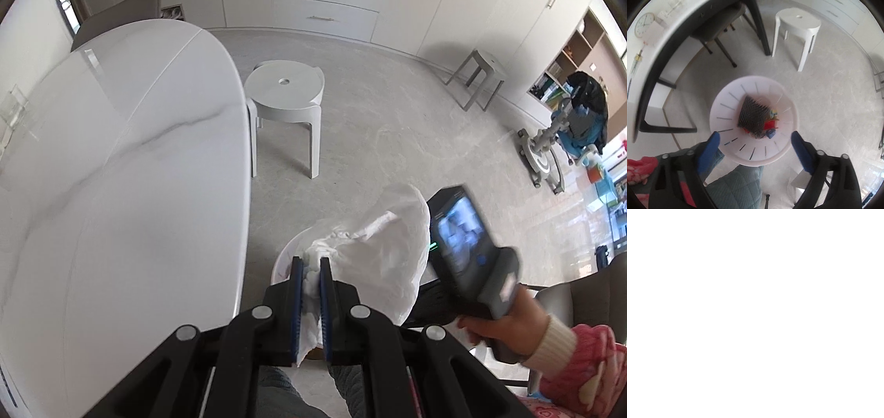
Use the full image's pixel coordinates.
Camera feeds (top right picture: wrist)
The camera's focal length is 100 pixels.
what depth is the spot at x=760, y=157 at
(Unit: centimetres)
Roughly 27.1 centimetres.
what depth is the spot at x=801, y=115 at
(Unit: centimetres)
That's 73.9 centimetres.
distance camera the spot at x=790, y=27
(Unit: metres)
The camera is 0.418 metres from the spot at x=790, y=27.
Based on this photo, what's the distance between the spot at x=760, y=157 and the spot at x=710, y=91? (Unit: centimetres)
Straight line: 83.3 centimetres.
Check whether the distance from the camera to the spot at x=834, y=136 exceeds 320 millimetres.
yes
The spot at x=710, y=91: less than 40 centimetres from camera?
no
